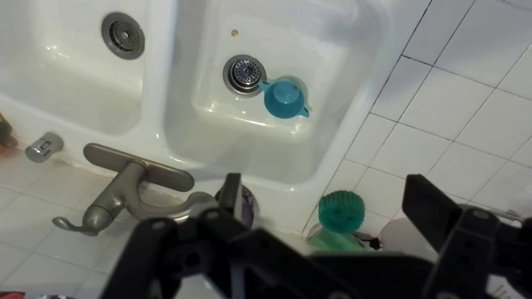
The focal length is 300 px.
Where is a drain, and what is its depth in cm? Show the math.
Pixel: (244, 75)
Opposite edges: (235, 93), (253, 57)
Size in the image = √((253 − 235)² + (93 − 57)²) = 40 px
Real size ≈ 10.4 cm
Distance = focal length × real size ÷ size in the image = 300 × 10.4 ÷ 40 = 78.0 cm
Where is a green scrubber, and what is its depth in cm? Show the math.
Pixel: (341, 212)
Opposite edges: (318, 211), (364, 211)
Size in the image = 364 − 318 = 46 px
Real size ≈ 9.6 cm
Distance = focal length × real size ÷ size in the image = 300 × 9.6 ÷ 46 = 62.6 cm
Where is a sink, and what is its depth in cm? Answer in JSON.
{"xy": [240, 150], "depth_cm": 77.0}
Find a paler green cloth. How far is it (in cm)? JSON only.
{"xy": [336, 241], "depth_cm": 71.2}
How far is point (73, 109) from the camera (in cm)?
72.9
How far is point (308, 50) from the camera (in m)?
0.702
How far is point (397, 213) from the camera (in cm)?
67.2
